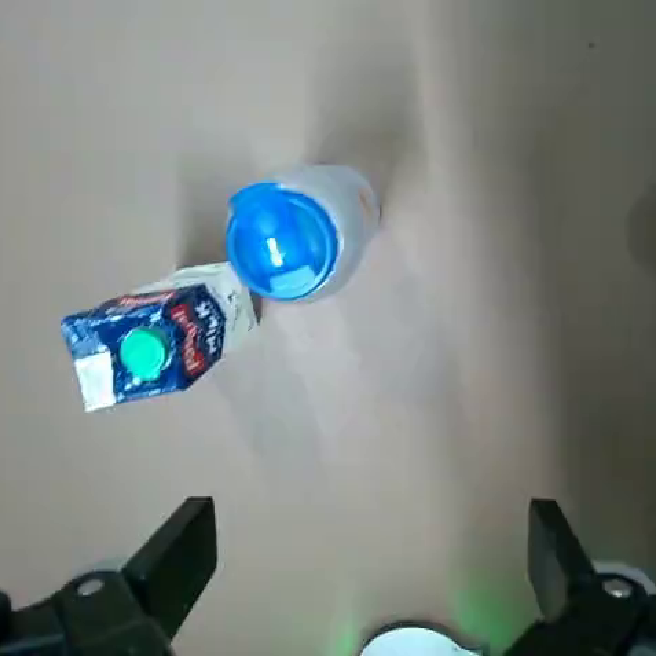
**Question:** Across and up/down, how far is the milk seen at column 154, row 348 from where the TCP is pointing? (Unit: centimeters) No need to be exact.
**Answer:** left 17 centimetres, then up 1 centimetre

